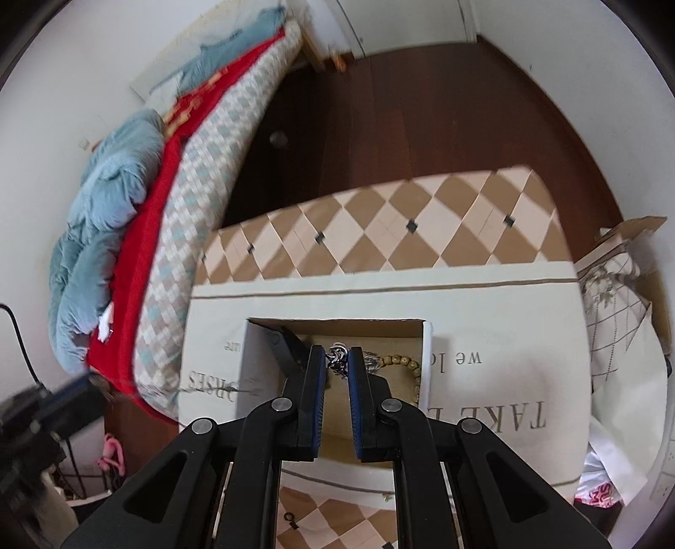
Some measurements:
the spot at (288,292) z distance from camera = 334 mm
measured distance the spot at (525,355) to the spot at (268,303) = 315 mm
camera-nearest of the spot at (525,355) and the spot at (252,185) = the spot at (525,355)
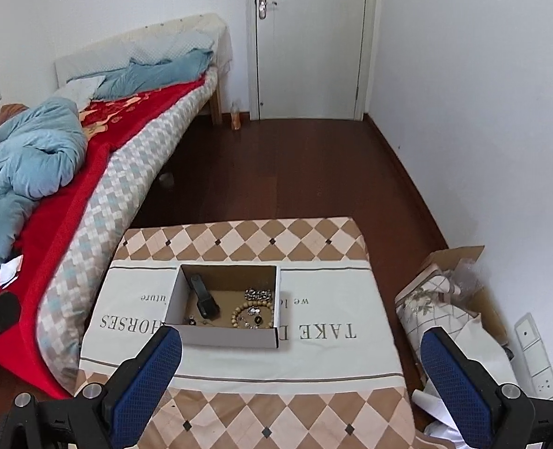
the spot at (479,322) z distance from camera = 710 mm
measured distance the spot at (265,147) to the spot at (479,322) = 1629 mm
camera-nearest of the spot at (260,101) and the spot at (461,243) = the spot at (461,243)
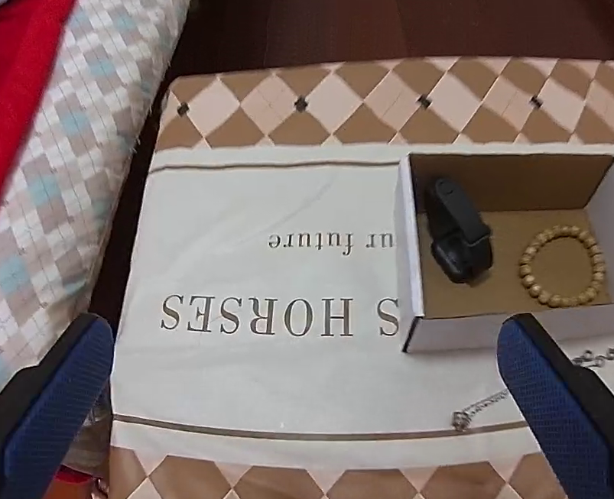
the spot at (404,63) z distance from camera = 460 mm
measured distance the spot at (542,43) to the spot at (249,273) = 1205 mm
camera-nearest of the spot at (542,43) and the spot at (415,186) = the spot at (415,186)
